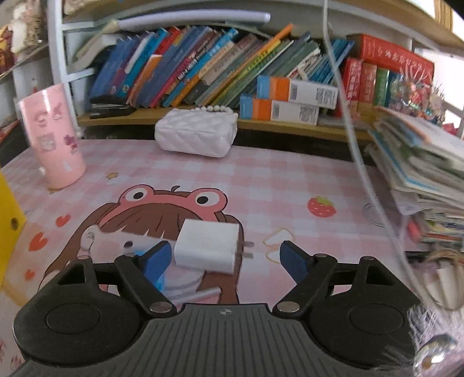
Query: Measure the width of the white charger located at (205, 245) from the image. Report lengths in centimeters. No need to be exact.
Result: 5 centimeters.
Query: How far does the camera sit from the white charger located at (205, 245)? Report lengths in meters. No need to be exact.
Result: 0.18 meters.
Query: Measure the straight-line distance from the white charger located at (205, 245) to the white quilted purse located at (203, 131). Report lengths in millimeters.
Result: 188 millimeters.
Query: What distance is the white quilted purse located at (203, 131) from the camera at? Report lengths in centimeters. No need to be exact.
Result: 31 centimeters.
